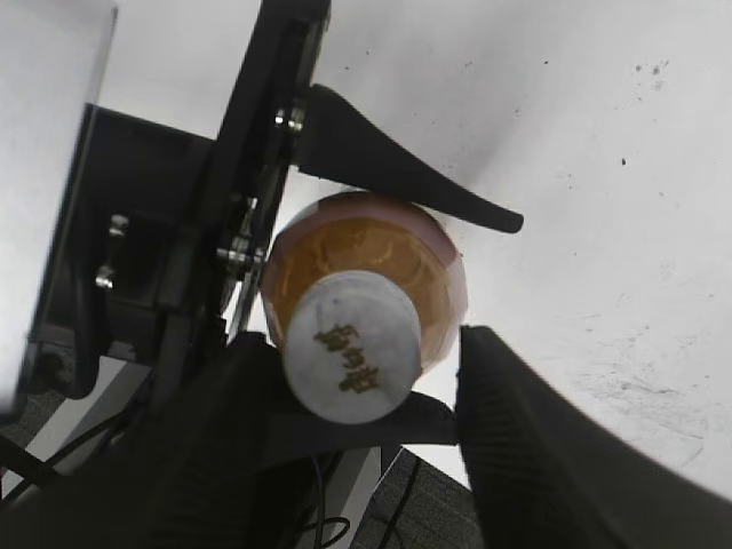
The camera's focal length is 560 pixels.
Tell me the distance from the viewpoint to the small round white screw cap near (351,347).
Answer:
11.2 cm
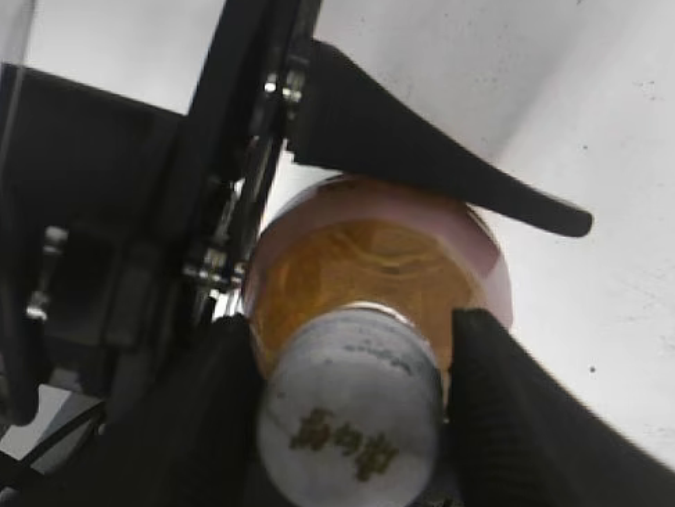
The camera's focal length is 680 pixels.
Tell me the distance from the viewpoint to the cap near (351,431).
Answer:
10.4 cm
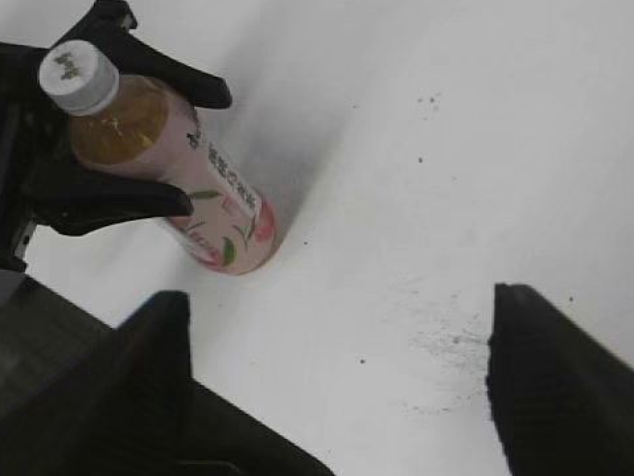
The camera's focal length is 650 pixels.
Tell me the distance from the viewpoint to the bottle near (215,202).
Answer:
37.6 cm
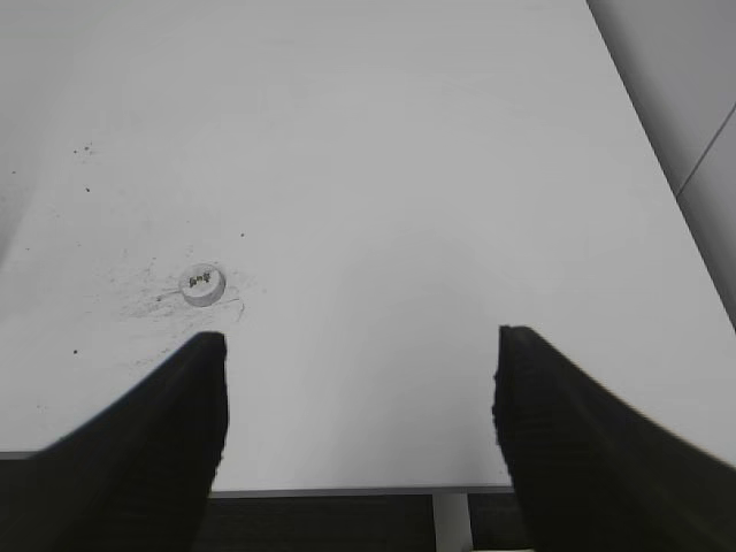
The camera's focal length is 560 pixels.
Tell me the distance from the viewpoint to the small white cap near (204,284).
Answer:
40.2 cm
